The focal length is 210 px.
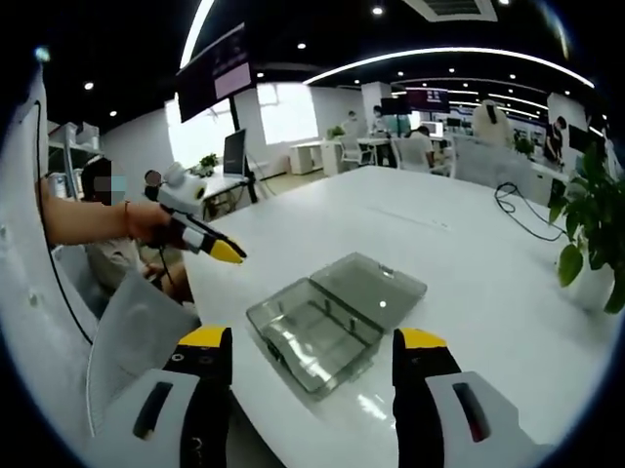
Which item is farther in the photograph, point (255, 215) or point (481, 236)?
point (255, 215)

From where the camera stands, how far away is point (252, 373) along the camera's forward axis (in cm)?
22.8

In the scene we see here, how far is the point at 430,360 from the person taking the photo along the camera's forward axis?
93 mm

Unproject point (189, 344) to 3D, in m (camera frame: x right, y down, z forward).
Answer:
(-0.084, 0.072, 0.109)

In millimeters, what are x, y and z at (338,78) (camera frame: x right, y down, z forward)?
(709, -4576, 4581)

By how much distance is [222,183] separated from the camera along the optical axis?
915mm

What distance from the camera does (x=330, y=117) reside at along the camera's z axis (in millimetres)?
5357

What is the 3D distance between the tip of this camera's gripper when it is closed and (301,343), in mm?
168

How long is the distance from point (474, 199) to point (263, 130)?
16.572 ft

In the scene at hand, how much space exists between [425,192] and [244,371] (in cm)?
81.4

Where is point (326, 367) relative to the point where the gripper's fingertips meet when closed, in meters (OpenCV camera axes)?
(0.013, 0.103, 0.103)

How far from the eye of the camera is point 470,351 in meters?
0.189

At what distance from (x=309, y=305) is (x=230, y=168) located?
35.69 inches

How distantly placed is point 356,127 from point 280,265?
169.21 inches

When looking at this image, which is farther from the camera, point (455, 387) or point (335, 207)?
point (335, 207)

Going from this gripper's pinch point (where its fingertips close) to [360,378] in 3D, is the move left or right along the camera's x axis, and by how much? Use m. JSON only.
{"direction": "right", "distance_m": 0.054}

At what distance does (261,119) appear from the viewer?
14.521 ft

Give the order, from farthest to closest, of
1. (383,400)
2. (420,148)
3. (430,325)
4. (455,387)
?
(420,148)
(430,325)
(383,400)
(455,387)

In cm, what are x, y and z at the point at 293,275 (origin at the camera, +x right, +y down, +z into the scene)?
(-4.0, 7.5, 41.2)

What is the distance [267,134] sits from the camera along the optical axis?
4633 millimetres

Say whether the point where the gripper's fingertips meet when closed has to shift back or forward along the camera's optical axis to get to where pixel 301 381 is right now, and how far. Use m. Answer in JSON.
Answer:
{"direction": "forward", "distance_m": 0.088}

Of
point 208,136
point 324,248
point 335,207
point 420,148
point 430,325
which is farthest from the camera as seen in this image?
point 208,136

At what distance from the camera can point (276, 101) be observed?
4468 mm

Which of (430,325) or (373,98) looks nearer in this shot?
(430,325)

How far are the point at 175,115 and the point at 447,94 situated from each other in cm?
516.5

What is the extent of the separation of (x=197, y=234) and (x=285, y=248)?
0.266 meters

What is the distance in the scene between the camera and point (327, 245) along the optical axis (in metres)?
0.494
